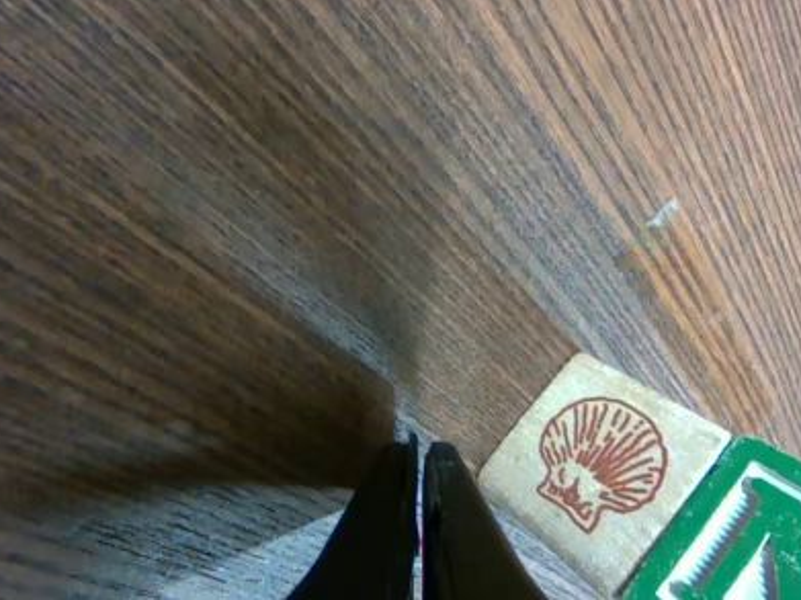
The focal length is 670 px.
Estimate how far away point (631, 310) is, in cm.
12.9
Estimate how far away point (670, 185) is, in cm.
12.5
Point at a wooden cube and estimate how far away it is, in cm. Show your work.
Location: (597, 467)
Edges: (543, 541), (651, 392)
Apparent size = sqrt((651 - 543)^2 + (541 - 392)^2) = 184 px
True size ≈ 2.9 cm
Distance = focal length * true size / apparent size = 670 * 2.9 / 184 = 10.6 cm
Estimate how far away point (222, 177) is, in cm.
7.5
